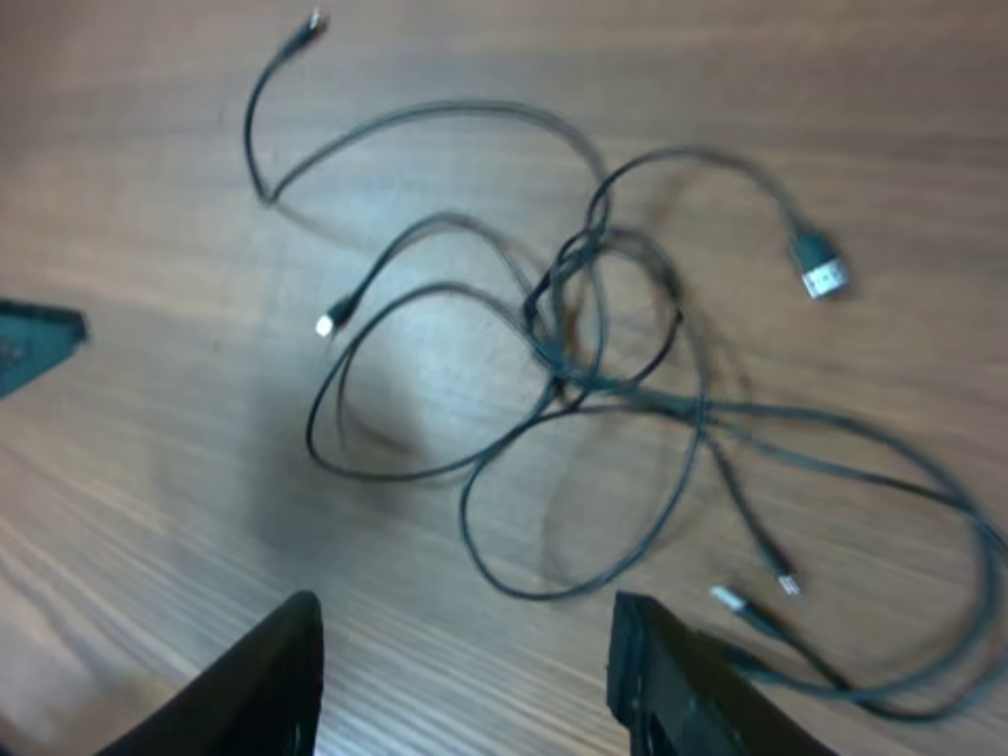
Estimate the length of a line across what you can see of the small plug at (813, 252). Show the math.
Physical span ≈ 3.4 cm
Opposite edges: (801, 228), (833, 292)
Span in the image = √((833 - 801)² + (292 - 228)²) = 72 px
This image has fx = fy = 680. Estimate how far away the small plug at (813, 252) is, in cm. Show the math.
Distance = focal length · physical span / span in the image = 680 · 3.4 / 72 = 32.1 cm
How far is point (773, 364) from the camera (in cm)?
31.3
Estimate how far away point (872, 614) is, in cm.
28.0
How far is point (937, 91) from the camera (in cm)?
30.1
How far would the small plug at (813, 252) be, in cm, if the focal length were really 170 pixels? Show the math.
Distance = focal length · physical span / span in the image = 170 · 3.4 / 72 = 8.0 cm
